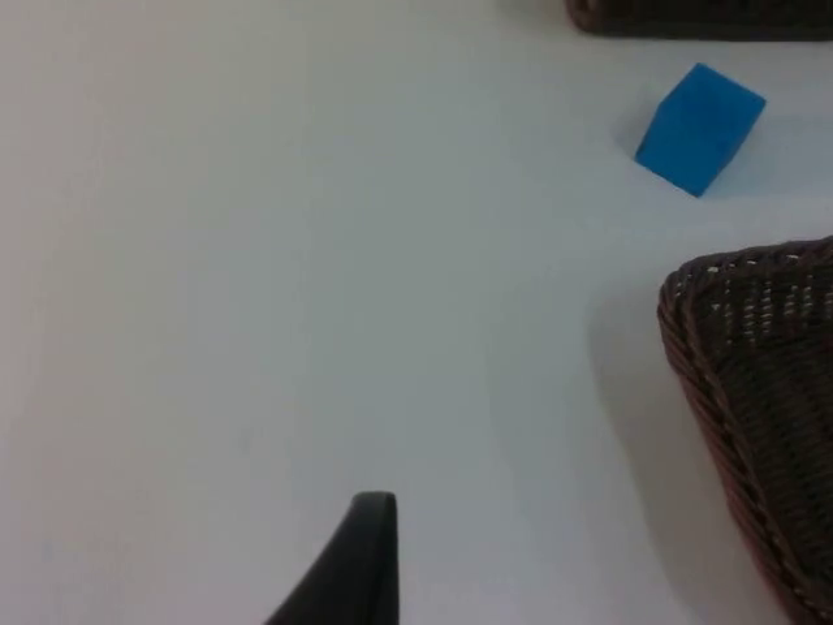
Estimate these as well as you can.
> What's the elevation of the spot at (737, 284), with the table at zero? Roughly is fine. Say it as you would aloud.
Fifty-four millimetres.
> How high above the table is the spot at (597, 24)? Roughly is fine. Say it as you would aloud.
Seventeen millimetres.
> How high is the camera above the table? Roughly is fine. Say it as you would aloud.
Three hundred eighty-seven millimetres.
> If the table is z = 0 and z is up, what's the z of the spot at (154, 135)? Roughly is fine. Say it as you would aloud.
Zero millimetres.
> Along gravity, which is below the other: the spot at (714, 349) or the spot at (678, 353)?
The spot at (714, 349).
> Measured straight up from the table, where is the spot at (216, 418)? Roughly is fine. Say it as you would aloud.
Zero millimetres.
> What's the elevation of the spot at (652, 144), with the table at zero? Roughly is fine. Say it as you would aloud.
Eighteen millimetres.
